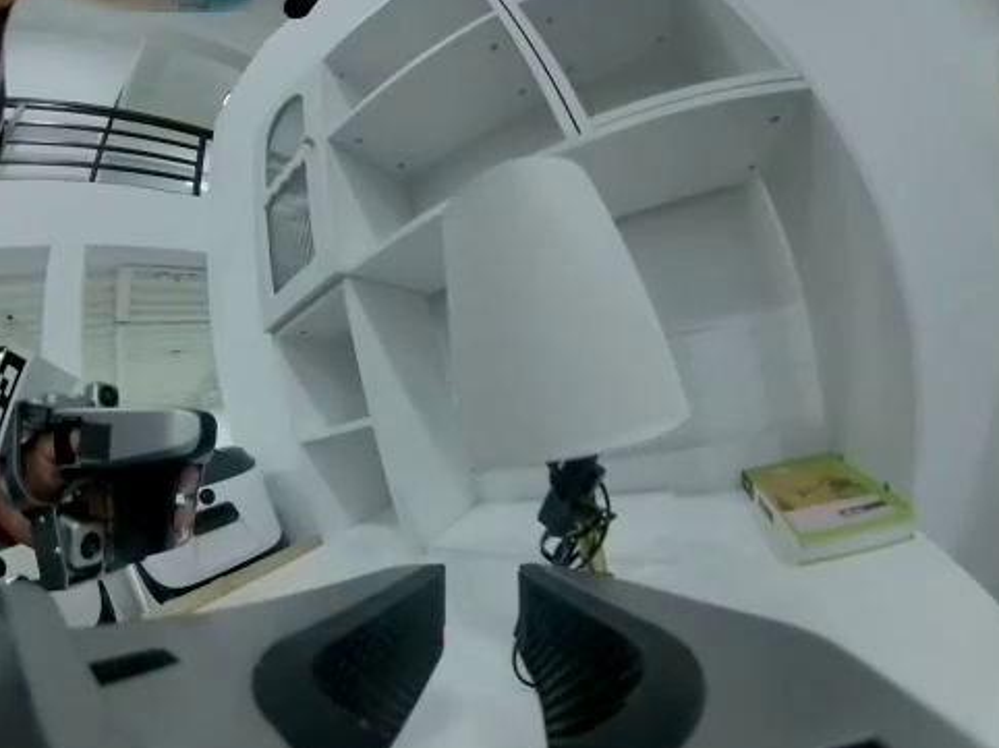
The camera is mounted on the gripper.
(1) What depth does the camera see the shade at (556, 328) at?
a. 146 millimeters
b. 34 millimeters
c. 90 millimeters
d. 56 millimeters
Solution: a. 146 millimeters
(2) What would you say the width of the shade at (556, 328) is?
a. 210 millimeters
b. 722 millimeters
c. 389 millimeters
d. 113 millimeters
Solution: d. 113 millimeters
